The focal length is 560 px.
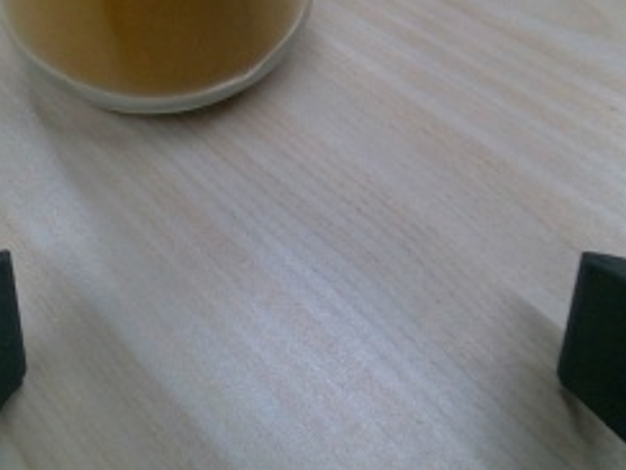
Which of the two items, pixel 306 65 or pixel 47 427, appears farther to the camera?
pixel 306 65

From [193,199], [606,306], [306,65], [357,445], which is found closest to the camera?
[606,306]

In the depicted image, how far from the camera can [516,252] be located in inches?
5.36

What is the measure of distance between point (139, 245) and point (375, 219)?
5.6 cm

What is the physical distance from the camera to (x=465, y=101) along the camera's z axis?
15.6 cm

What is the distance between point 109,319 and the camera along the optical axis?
0.11m

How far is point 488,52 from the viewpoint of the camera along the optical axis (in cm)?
16.6

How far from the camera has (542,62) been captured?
16.7cm

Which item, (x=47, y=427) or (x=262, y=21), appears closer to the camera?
(x=47, y=427)

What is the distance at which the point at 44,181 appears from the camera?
0.13 meters

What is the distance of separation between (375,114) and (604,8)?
0.09 metres

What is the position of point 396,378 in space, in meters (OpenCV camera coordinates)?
(0.017, 0.030, 0.118)

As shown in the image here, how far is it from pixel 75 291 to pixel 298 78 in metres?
0.08

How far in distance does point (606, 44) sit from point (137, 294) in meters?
0.15

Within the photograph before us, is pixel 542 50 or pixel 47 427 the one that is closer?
pixel 47 427

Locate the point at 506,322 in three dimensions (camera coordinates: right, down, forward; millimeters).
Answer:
(41, 19, 127)

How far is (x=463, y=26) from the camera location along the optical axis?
170 millimetres

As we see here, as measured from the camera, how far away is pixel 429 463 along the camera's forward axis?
4.36 inches

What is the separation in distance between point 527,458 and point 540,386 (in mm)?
15

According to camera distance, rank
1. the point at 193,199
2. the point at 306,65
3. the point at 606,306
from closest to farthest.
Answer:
the point at 606,306, the point at 193,199, the point at 306,65

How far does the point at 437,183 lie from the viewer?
143mm

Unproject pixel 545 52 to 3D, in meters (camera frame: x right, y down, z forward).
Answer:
(0.066, -0.052, 0.169)

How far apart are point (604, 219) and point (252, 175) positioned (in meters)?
0.09
